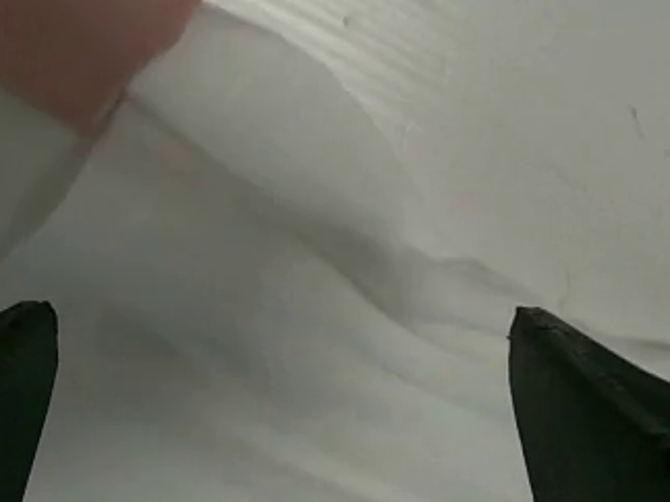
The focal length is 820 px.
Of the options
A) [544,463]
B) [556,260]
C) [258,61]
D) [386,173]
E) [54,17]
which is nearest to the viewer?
[544,463]

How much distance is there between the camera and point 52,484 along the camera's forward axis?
0.721 ft

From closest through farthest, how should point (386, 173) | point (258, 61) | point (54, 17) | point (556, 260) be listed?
point (54, 17) < point (258, 61) < point (386, 173) < point (556, 260)

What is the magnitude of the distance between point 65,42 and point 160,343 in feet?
0.289

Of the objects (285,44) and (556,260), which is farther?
(556,260)

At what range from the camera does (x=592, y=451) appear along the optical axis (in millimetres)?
106

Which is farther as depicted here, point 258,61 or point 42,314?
point 258,61

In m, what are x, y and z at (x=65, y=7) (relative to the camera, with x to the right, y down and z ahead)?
(-0.052, -0.047, 0.155)

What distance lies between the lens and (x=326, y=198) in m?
0.218

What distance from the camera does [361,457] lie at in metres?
0.249

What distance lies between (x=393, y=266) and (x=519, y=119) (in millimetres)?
54

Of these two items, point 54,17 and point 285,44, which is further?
point 285,44

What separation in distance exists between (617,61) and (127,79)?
13.8 centimetres

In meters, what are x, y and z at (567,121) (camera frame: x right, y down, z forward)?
(0.066, -0.037, 0.234)

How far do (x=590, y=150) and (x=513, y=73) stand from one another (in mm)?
36

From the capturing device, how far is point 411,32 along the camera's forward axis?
21.1 cm

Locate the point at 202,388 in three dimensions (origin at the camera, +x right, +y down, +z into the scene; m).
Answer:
(-0.037, 0.038, 0.224)

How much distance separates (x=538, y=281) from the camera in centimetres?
24.8

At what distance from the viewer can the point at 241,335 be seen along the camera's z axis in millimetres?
223

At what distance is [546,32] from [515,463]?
0.137 m

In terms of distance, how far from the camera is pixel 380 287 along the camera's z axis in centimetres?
23.2

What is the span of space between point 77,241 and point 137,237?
0.015m

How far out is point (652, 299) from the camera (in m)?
0.264
